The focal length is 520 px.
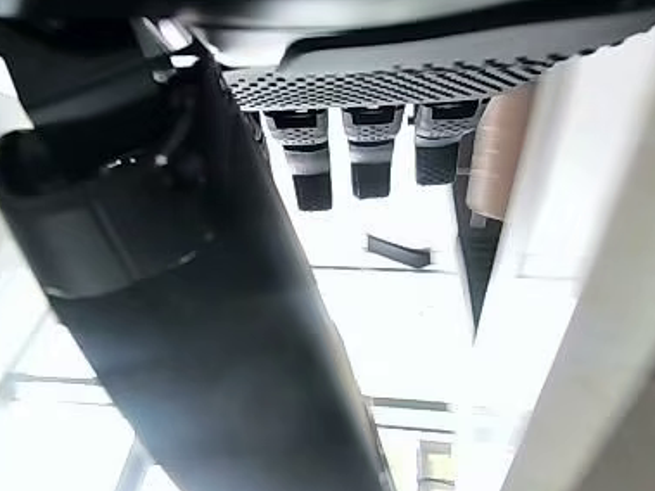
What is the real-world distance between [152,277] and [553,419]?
1.381 ft

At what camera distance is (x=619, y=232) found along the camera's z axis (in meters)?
0.289

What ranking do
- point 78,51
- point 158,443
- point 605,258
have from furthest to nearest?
1. point 605,258
2. point 158,443
3. point 78,51

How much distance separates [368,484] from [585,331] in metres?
0.295

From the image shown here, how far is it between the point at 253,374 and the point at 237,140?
1.27 inches

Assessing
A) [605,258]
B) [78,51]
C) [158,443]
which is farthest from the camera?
[605,258]

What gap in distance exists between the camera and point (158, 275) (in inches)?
2.53

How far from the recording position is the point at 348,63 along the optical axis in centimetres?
6.5

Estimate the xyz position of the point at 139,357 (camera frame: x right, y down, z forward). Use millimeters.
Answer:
(-25, 15, 69)

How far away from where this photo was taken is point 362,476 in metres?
0.089

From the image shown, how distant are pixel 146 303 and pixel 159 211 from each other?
14mm

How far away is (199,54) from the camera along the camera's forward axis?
0.198ft

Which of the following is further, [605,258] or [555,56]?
[605,258]

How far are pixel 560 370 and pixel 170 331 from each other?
36.3 cm

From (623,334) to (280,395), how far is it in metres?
0.329

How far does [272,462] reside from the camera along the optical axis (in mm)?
80

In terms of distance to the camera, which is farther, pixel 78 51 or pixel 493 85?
pixel 493 85

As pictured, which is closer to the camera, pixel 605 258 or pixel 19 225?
pixel 19 225

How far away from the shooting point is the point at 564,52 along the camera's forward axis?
2.51 inches

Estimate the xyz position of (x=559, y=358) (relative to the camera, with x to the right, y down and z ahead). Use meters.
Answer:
(0.157, 0.077, 0.363)

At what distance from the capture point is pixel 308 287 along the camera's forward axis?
73 millimetres

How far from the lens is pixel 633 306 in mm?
323

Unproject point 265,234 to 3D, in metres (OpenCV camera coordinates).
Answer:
(-0.008, -0.001, 0.067)
